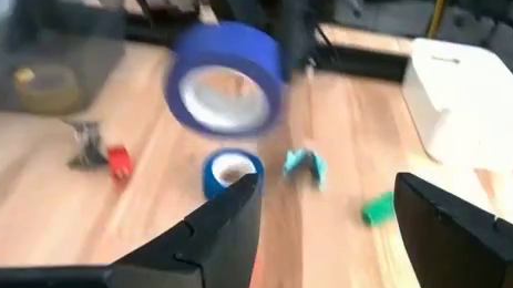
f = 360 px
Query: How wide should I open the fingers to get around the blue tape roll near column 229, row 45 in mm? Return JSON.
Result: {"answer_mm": 50}
